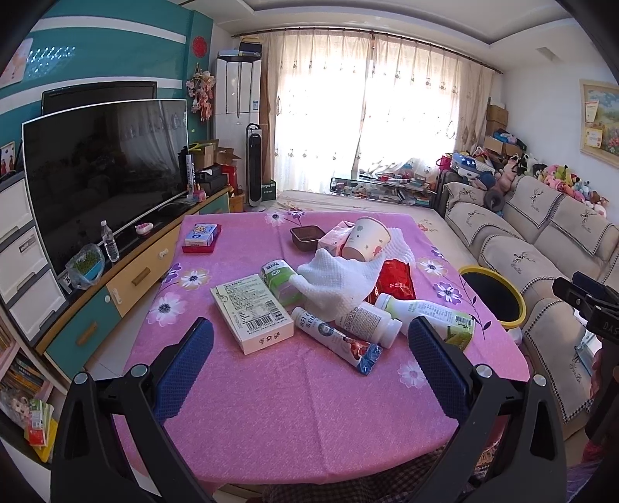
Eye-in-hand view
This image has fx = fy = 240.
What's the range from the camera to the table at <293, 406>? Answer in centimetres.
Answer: 22.1
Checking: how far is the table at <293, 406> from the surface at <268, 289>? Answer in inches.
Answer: 6.8
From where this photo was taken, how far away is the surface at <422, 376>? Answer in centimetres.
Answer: 25.2
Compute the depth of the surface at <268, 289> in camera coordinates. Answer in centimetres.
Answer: 34.2
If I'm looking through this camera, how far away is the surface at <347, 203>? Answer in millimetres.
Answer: 2394
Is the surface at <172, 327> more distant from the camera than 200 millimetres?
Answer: yes
